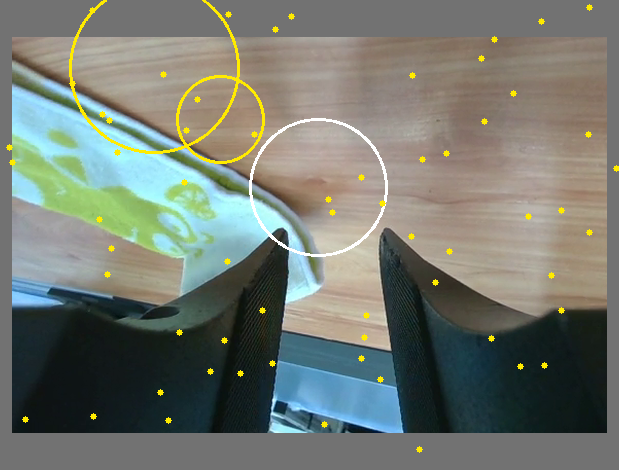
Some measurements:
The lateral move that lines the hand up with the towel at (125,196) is 12.4 cm to the left.
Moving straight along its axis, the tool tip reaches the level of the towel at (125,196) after 6.5 cm.
